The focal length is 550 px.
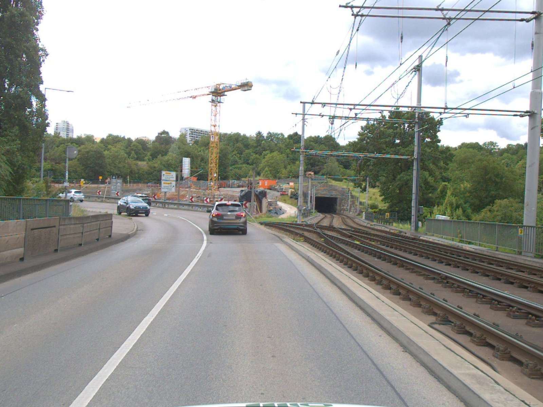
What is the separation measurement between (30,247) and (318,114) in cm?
2599

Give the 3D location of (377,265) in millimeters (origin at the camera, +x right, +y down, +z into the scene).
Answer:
(2780, 1549, 14478)

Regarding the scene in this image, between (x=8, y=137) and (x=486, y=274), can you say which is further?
(x=8, y=137)

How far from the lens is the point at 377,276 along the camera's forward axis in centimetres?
1164

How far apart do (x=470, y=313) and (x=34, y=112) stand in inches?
905

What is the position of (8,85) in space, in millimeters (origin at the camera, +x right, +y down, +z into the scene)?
(-11627, -4966, 24013)

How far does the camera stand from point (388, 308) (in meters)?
7.55

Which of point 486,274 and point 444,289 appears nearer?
point 444,289

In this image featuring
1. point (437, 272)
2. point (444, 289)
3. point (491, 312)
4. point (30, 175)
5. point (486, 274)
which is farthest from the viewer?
point (30, 175)

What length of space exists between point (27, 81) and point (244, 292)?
2054cm

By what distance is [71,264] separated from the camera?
1274cm

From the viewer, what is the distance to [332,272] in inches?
451

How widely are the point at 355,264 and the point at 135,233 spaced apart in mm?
14709

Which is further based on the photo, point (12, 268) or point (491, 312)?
point (12, 268)

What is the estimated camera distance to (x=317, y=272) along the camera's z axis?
40.5 ft

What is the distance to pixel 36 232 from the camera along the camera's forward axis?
11952 millimetres

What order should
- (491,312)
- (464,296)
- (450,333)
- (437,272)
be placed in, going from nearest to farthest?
(450,333), (491,312), (464,296), (437,272)

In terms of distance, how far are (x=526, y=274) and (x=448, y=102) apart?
8.90 m

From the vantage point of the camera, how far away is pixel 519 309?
8.60 m

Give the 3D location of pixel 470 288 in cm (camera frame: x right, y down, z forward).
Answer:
(385, 156, 1069)

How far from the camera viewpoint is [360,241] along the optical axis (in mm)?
23699

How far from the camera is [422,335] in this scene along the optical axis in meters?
6.04

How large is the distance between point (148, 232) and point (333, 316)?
68.6 feet
